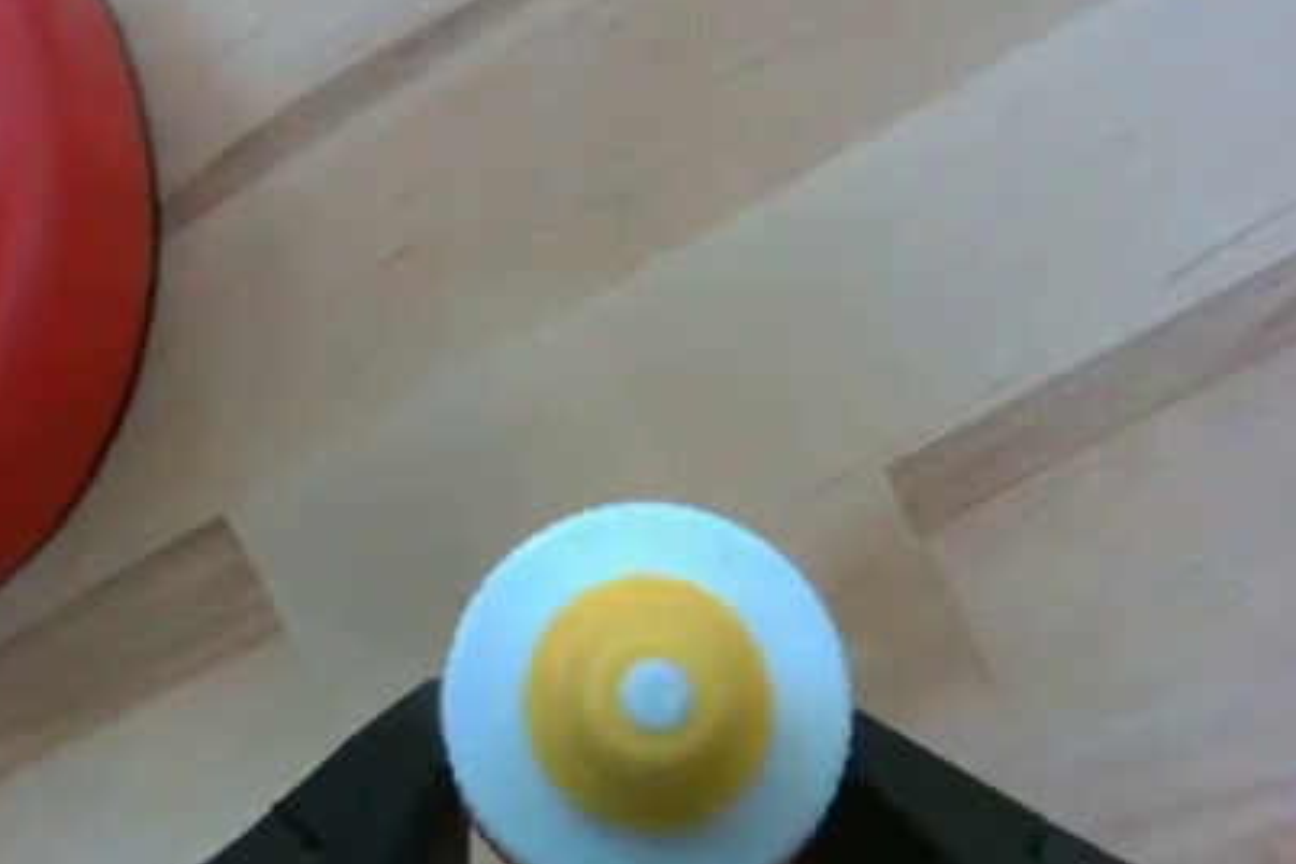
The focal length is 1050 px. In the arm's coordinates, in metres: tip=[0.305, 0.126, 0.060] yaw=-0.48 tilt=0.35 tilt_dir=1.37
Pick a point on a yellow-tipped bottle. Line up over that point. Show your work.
Yellow-tipped bottle: pixel (646, 710)
Spot straight below the gripper: (637, 734)
Gap right in the picture ≈ 0.001 m
Gap up in the picture ≈ 0.009 m
Picture right, in the arm's axes = (cos(yaw), sin(yaw)) = (cos(-0.48), sin(-0.48)) = (0.887, -0.462)
Picture up, in the arm's axes = (-sin(yaw), cos(yaw)) = (0.462, 0.887)
Move = gap right × picture right + gap up × picture up = 0.001 × (0.887, -0.462) + 0.009 × (0.462, 0.887) = (0.005, 0.008) m
Goal = tip + move = (0.305, 0.126) + (0.005, 0.008) = (0.310, 0.134) m
Length of the move = √(0.005² + 0.008²) = 0.009 m
Lined up to begin with (within 0.02 m)? 0.009 < 0.02, so yes
